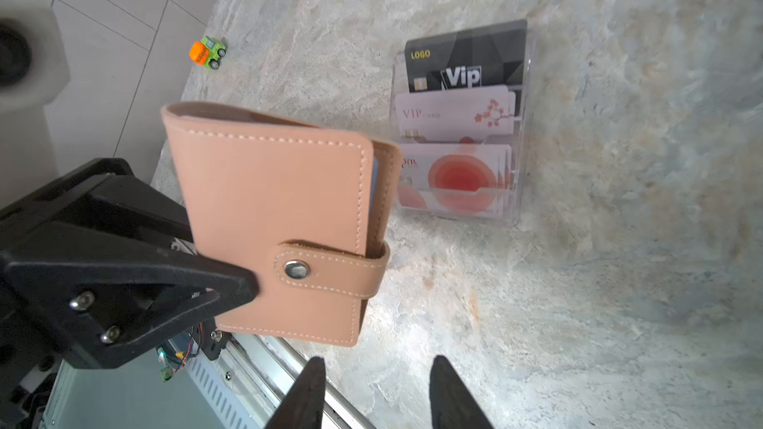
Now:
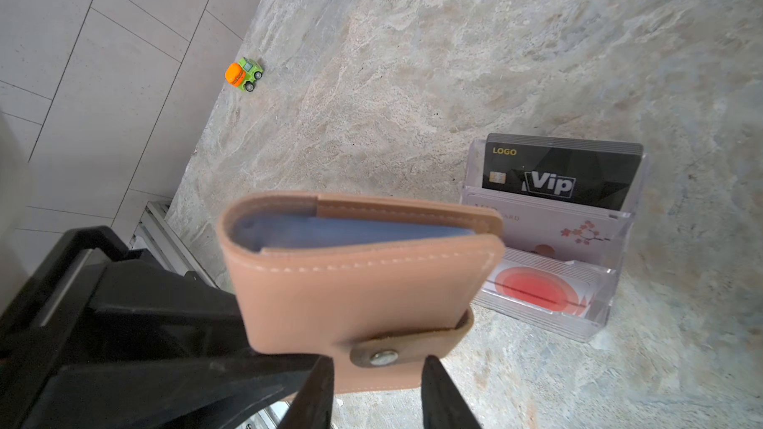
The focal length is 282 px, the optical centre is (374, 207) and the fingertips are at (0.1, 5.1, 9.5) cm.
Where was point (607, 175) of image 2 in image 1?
[503, 55]
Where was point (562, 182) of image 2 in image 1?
[472, 74]
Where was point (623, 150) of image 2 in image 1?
[511, 27]
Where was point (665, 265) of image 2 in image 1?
[575, 144]
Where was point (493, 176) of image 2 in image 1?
[417, 84]
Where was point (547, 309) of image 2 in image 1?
[473, 193]
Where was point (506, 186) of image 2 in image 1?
[429, 90]
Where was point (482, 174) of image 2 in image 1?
[408, 84]
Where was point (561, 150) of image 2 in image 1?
[463, 40]
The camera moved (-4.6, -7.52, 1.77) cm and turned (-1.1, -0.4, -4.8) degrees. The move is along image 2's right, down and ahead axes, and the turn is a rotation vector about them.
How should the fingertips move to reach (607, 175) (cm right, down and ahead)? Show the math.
Match in image 1: (503, 55)
Lens distortion: small, but non-square pixels can throw off triangulation
Estimated depth ≈ 17.5 cm
Right of the camera = (x - centre x) * depth / focal length = (607 - 374) * 17.5 / 282 = 14.5 cm
Down from the camera = (y - centre y) * depth / focal length = (175 - 207) * 17.5 / 282 = -2.0 cm
Offset = (right, down, depth) - fingertips = (14.5, -2.0, 17.5) - (0.1, 5.1, 9.5) = (14.4, -7.1, 8.0) cm
Would the fingertips close on that exact spot? no
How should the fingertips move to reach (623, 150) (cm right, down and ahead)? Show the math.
Match in image 1: (511, 27)
Lens distortion: small, but non-square pixels can throw off triangulation
Estimated depth ≈ 16.6 cm
Right of the camera ≈ 14.7 cm
Down from the camera ≈ -3.2 cm
Offset = (right, down, depth) - fingertips = (14.7, -3.2, 16.6) - (0.1, 5.1, 9.5) = (14.6, -8.3, 7.1) cm
Would the fingertips close on that exact spot? no
